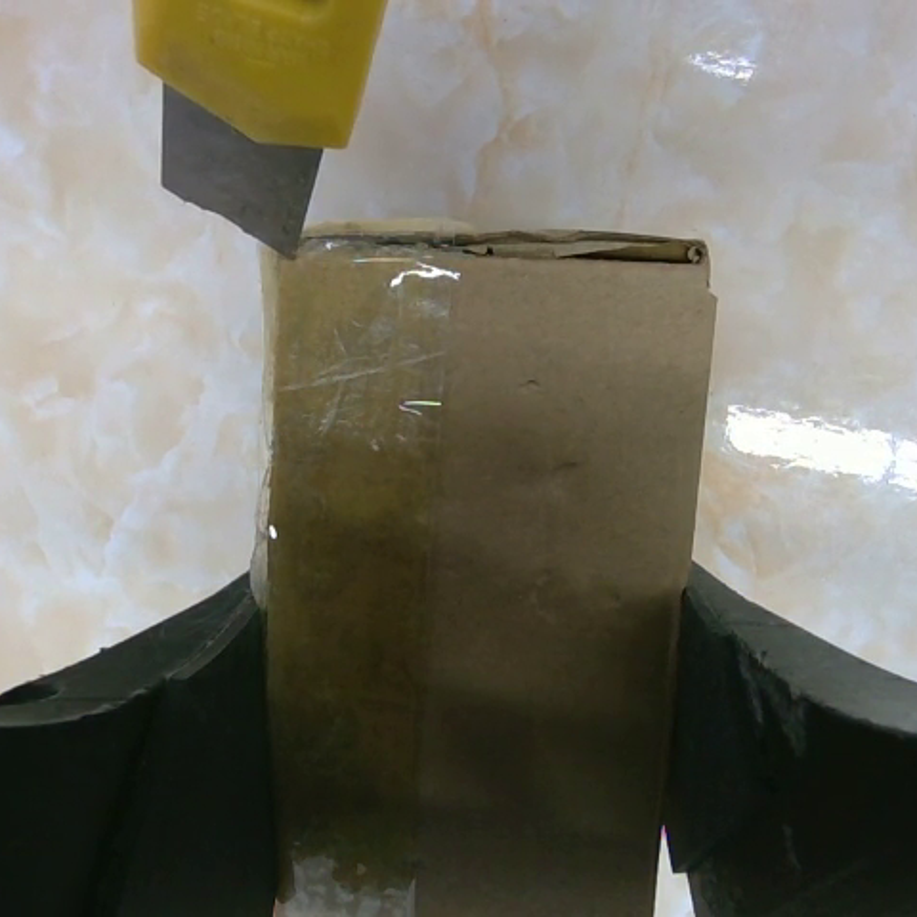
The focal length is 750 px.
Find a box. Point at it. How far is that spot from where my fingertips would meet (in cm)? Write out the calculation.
Where the fingertips would meet: pixel (475, 556), depth ≈ 14.9 cm
Box: pixel (488, 400), depth ≈ 10.2 cm
Ahead = object depth − fingertip depth = 10.2 − 14.9 = -4.7 cm
Right of the fingertips ≈ 0.1 cm
Down from the fingertips ≈ -2.7 cm
Total distance = √(ahead² + right² + down²) = √((-4.7)² + 0.1² + (-2.7)²) = 5.4 cm
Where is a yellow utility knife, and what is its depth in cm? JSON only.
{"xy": [262, 77], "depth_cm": 7.1}
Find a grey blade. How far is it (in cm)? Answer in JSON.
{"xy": [241, 180], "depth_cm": 8.5}
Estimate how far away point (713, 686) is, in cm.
9.5
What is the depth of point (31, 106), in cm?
22.6
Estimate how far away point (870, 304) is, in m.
0.186
